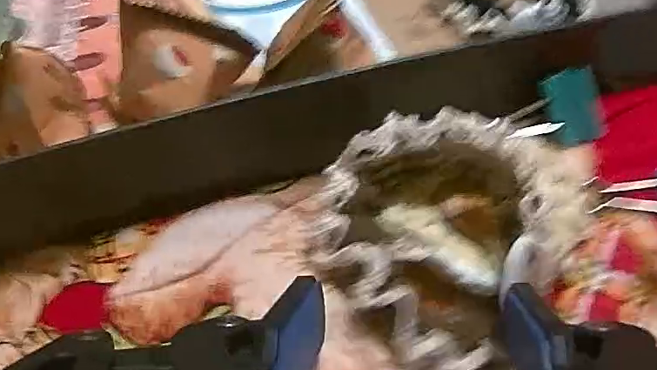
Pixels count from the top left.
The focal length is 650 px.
- If the teal binder clip were slid sideways to the farther side edge of the photo, which edge would it reach, left or right?
A. left
B. right
- A. left
- From the camera's own point of view, is the shallow black box @ (215,140) toward its right or left?
A. left
B. right
- A. left
- If x were measured rightward from the left edge, which of the shallow black box @ (215,140) and the image centre would have the higher x, the centre or the object?
A. the object
B. the centre
- B. the centre
